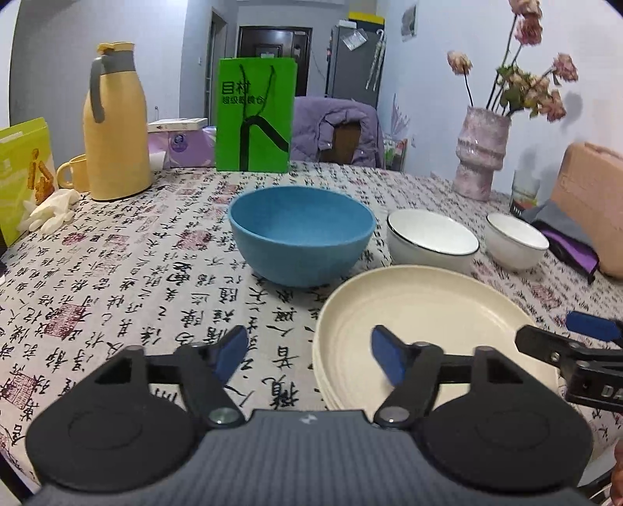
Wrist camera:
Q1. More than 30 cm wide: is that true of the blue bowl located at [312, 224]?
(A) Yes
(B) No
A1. (B)

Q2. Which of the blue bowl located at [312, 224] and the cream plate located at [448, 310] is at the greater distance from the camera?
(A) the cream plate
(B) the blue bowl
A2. (B)

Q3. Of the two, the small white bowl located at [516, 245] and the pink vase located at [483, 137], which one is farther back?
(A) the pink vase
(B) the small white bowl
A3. (A)

